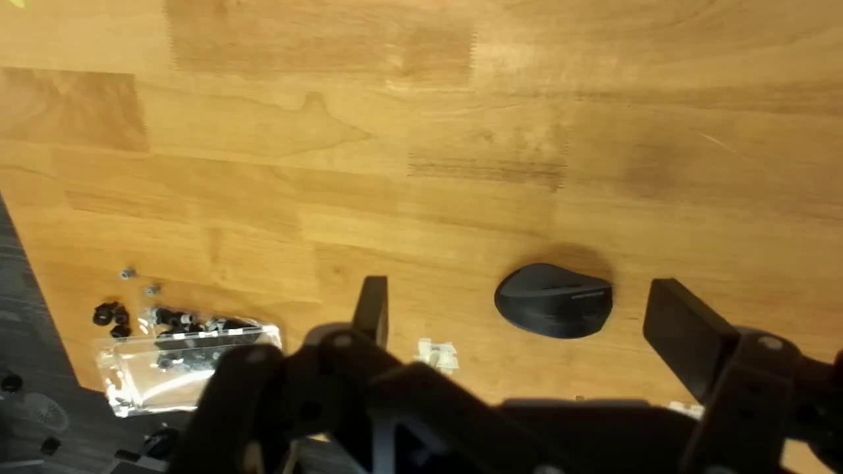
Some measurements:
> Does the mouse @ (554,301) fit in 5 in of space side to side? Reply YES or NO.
YES
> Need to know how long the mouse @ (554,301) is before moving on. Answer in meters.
Roughly 0.102 m.
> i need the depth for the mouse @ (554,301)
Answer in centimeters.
The mouse @ (554,301) sits about 42.1 cm away.
